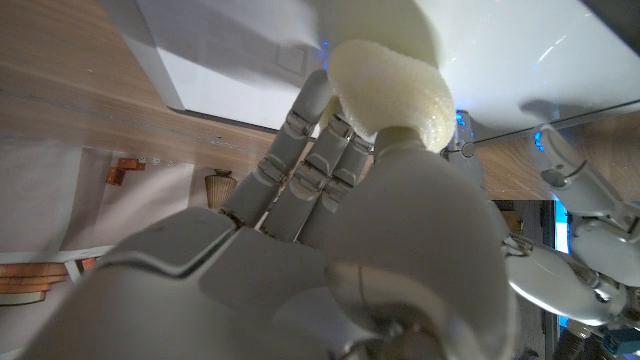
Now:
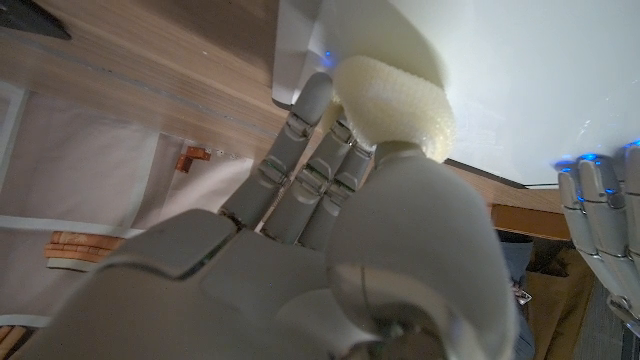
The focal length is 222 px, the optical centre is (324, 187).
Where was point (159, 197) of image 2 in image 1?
[91, 213]
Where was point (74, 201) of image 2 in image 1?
out of view
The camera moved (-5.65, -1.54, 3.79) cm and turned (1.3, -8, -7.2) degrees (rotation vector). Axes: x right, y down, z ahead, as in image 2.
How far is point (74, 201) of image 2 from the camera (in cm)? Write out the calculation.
In image 1: out of view, so can't triangulate
Depth by eye ≈ 41.1 cm
